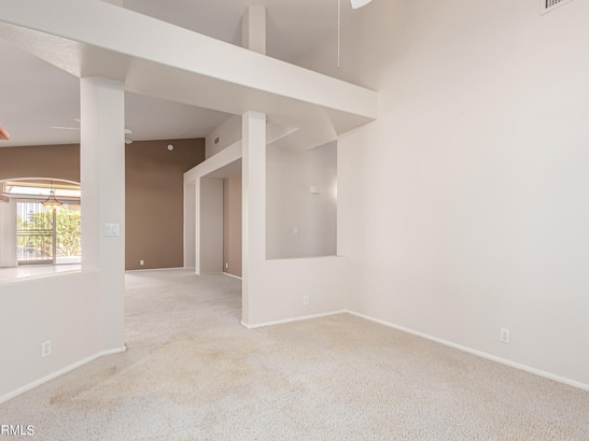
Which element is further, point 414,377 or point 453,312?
point 453,312

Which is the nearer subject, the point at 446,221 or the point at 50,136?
the point at 446,221

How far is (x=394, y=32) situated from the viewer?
3956mm

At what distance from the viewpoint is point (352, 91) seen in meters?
3.98

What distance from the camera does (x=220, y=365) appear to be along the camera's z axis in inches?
112

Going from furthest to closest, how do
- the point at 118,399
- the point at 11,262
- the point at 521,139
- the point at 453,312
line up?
the point at 11,262, the point at 453,312, the point at 521,139, the point at 118,399

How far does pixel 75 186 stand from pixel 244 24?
27.6ft

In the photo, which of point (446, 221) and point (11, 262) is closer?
point (446, 221)

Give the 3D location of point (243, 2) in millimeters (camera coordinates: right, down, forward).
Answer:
(-591, -2561, 3993)

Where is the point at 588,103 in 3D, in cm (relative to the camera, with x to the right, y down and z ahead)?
(211, -84, 237)

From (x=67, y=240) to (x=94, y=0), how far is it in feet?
32.6

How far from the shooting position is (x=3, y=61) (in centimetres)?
393

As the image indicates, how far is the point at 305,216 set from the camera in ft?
21.5

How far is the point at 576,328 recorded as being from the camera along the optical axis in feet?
7.93

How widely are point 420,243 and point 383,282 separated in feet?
2.38

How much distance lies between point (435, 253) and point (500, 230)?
0.69m

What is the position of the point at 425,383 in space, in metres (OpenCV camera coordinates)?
(0.97, 1.21, 2.47)

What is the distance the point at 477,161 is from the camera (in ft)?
10.1

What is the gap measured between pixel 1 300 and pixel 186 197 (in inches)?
298

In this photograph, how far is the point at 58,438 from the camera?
1862 mm

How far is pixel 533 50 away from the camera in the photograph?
2682 millimetres

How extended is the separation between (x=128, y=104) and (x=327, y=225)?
14.4 feet

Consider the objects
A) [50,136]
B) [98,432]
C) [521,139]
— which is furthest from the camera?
[50,136]
